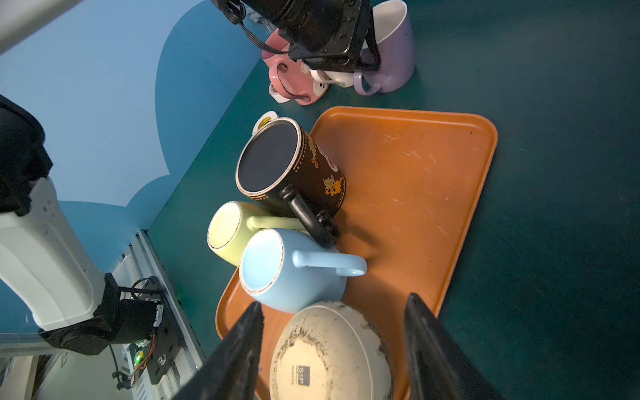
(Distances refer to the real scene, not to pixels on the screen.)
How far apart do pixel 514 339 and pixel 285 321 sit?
0.770 ft

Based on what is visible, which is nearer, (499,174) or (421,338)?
(421,338)

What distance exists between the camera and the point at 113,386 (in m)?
0.41

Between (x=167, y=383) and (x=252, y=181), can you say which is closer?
(x=252, y=181)

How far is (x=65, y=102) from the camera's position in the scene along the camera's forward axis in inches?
18.69

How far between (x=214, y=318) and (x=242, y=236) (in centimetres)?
19.2

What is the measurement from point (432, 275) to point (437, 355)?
0.603 feet

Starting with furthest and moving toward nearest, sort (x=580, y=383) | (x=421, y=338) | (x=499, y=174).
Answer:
(x=499, y=174) > (x=580, y=383) > (x=421, y=338)

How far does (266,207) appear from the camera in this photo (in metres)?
0.27

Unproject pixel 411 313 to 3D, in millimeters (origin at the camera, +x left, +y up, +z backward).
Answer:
(-36, -46, -88)

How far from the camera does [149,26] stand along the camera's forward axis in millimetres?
534

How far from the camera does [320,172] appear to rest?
0.27 metres

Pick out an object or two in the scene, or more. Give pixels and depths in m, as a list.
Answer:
- cream mug (332, 353): 0.166 m
- pink mug (294, 80): 0.407 m

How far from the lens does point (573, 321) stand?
0.561ft

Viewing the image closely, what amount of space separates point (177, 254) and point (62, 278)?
0.24 m

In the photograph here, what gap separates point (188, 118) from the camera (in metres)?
0.63

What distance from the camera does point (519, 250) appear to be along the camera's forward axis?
0.670 ft

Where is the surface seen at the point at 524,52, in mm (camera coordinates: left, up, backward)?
(-257, 158, -281)
